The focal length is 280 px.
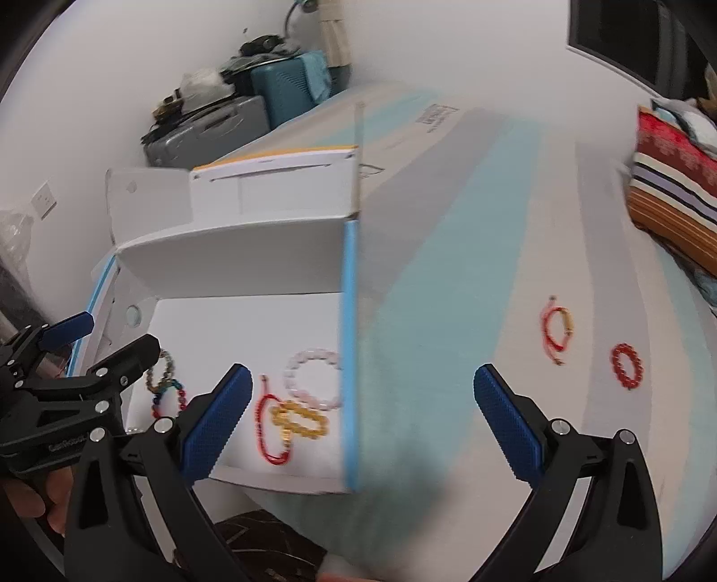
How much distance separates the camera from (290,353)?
0.982 feet

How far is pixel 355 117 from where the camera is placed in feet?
2.662

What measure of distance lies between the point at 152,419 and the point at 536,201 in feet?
2.602

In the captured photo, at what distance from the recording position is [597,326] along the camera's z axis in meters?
0.300

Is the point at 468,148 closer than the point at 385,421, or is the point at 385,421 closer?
the point at 385,421

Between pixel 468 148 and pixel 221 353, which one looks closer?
pixel 221 353

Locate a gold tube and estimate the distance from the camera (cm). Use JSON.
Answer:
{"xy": [568, 321], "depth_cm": 30.7}

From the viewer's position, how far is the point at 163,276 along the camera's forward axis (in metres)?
0.308

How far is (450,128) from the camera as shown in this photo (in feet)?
2.482

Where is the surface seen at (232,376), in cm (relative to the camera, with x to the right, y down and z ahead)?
(-5.1, 3.3, 9.4)

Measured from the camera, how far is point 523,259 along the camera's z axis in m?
0.389

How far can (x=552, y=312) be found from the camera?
32.0 centimetres

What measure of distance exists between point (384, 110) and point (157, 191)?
0.816 m

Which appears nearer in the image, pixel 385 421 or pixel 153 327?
pixel 385 421

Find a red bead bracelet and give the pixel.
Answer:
[627,365]

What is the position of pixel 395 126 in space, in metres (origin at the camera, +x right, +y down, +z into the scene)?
(0.093, -0.533, 0.771)

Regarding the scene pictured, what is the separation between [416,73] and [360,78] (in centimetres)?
28.7

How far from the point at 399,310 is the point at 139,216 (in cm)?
41.1

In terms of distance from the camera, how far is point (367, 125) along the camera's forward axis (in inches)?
30.47
